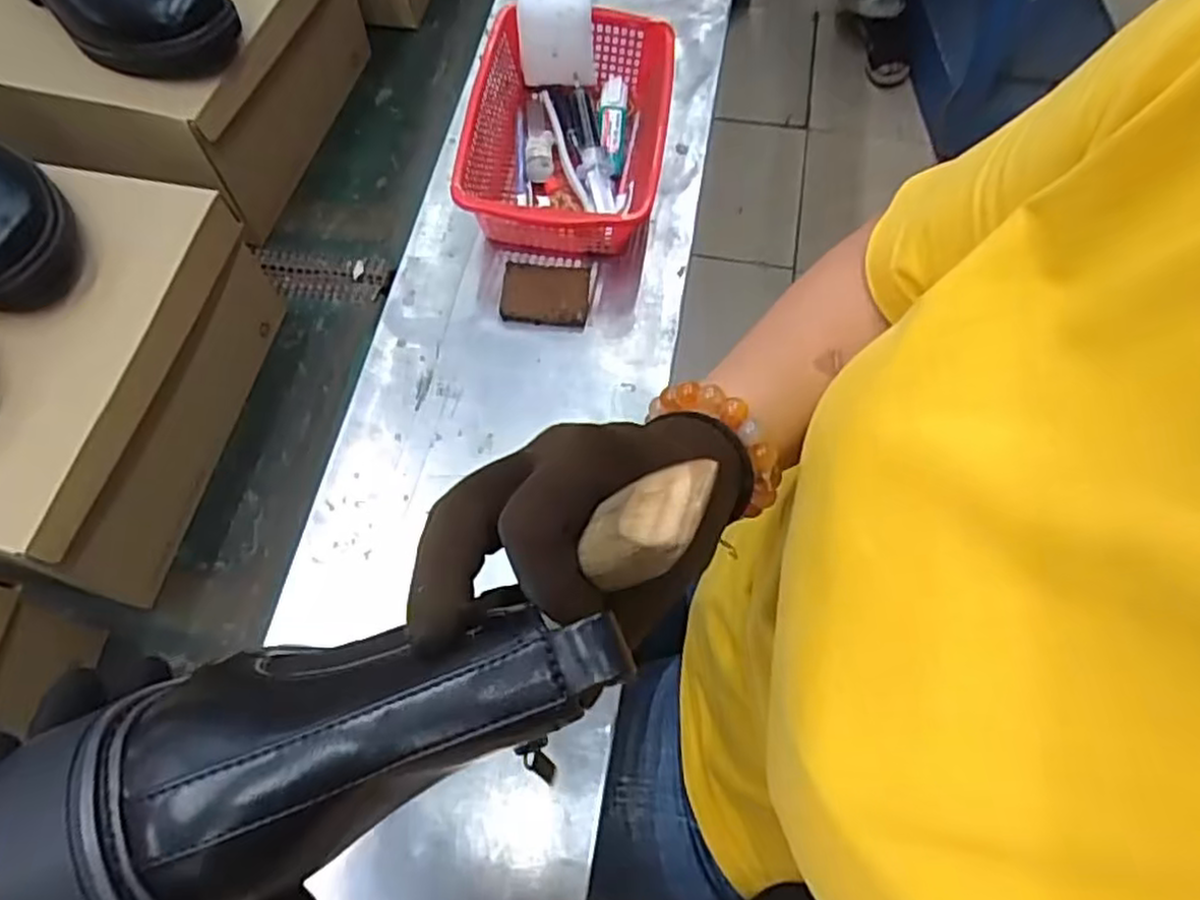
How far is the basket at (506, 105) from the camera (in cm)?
59.6
